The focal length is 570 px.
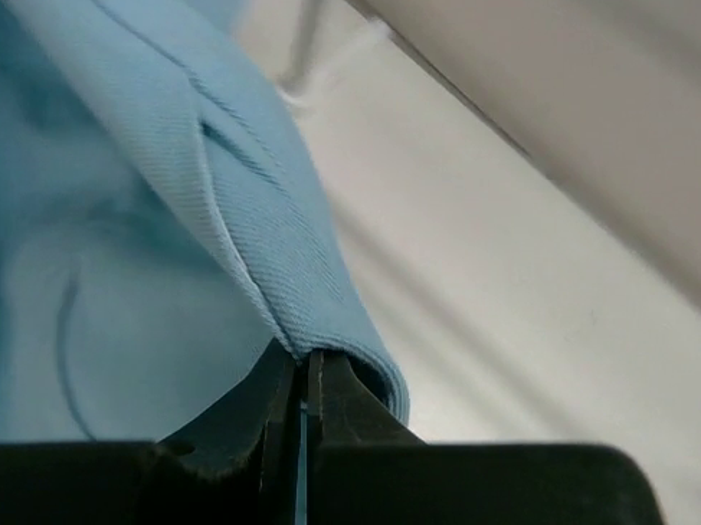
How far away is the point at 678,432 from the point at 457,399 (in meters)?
0.265

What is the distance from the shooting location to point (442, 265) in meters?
0.678

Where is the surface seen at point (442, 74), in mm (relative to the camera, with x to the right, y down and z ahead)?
(132, -271, 823)

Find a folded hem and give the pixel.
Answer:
(262,210)

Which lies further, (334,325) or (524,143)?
(524,143)

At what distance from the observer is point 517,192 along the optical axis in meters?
0.754

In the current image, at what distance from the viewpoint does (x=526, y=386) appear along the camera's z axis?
632 mm

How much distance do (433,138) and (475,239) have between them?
154mm

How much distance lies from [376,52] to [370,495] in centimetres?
83.6

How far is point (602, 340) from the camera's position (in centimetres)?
68.2

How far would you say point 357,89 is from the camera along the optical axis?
0.769 m

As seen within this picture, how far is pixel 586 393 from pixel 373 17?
23.22 inches

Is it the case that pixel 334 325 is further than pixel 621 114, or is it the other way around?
pixel 621 114

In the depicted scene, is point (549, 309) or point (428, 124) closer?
point (549, 309)

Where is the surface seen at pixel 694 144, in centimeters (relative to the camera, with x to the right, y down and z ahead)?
(37.8, -13.0, 63.4)

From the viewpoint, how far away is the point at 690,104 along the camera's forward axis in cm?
61.4

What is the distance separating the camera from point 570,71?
68.7 centimetres

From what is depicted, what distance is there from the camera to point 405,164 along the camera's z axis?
2.398ft
